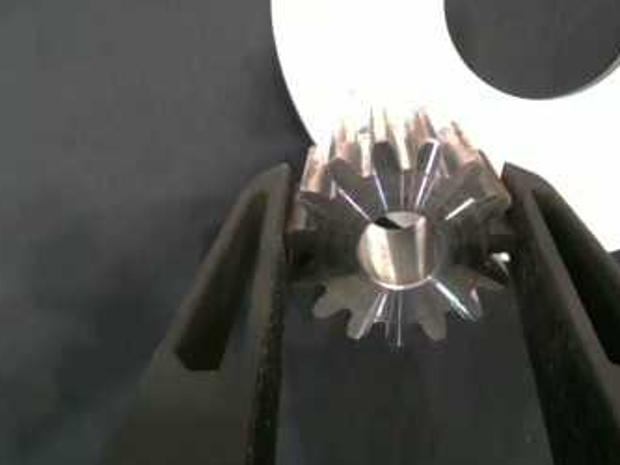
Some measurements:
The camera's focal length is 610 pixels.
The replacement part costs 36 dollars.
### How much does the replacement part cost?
The replacement part costs 36 dollars.

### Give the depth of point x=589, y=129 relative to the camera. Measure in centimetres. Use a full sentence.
In this image, the depth of point x=589, y=129 is roughly 14.9 cm.

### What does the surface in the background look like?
It is a plain, dark grey or black surface.

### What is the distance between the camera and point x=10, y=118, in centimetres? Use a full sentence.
The range from the camera to point x=10, y=118 is 17.9 cm.

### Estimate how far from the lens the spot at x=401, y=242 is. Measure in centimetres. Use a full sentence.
The distance from the camera to the spot at x=401, y=242 is 11.2 cm.

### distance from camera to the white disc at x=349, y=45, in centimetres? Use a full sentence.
The range from the camera to the white disc at x=349, y=45 is 15.0 cm.

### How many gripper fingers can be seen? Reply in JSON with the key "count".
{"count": 2}

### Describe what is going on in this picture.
A shiny metal toothed part with a round hole through its middle sits between two dark gripper fingers. Behind it, a white ring-shaped object is partly in view at the top right. Everything is seen against a dark background.

